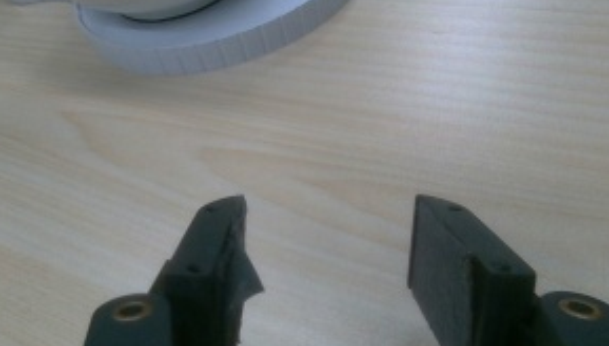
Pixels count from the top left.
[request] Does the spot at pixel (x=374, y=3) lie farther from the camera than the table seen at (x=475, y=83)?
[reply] yep
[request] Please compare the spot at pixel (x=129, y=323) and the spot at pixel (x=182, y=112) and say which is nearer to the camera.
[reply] the spot at pixel (x=129, y=323)
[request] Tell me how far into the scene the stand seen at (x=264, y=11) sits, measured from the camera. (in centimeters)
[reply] 21.3 centimetres
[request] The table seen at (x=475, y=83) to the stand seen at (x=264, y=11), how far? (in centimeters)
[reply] 9.8 centimetres
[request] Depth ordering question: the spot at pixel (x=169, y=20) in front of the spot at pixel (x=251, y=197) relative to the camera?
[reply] nope
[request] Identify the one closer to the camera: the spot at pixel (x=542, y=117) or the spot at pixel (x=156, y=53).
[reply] the spot at pixel (x=542, y=117)
